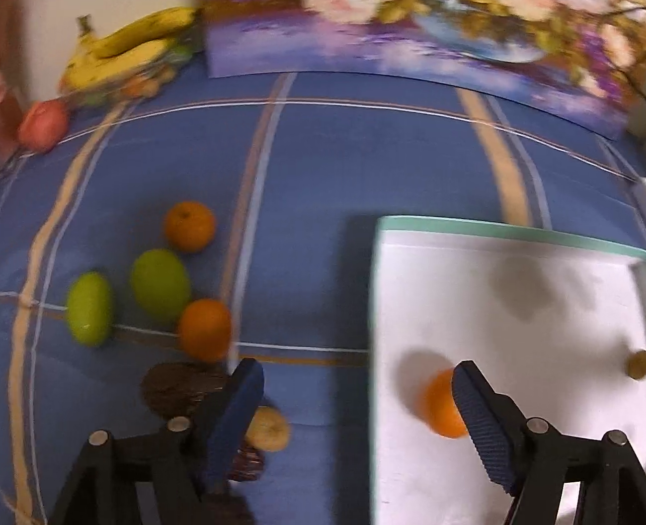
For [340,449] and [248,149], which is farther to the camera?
[248,149]

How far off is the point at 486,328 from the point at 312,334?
111mm

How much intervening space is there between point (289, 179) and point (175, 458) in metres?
0.199

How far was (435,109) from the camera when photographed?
26.6 centimetres

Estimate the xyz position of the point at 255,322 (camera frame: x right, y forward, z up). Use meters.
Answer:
(-0.041, 0.180, -0.036)

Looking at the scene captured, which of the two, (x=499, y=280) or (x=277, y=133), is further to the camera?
(x=277, y=133)

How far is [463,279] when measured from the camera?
0.187m

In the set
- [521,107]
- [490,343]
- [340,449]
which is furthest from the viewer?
[521,107]

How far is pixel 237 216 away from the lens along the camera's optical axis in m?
0.211

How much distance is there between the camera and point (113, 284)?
191 millimetres

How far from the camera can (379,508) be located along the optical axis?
0.128 metres

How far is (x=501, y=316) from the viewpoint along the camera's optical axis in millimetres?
175

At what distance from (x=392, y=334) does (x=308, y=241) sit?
0.265 feet

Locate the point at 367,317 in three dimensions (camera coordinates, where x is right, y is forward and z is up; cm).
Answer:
(2.7, 18.0, -3.3)

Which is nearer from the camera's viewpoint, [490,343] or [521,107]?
[490,343]

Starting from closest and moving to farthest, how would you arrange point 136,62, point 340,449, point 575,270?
1. point 340,449
2. point 575,270
3. point 136,62

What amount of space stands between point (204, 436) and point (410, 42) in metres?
0.366

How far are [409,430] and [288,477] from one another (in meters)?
0.074

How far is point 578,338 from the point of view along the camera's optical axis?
165 mm

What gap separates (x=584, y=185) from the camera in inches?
9.07

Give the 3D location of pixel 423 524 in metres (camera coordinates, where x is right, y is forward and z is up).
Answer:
(0.054, 0.121, -0.152)

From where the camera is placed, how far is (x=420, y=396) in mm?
157

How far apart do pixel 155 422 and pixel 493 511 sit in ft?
0.721
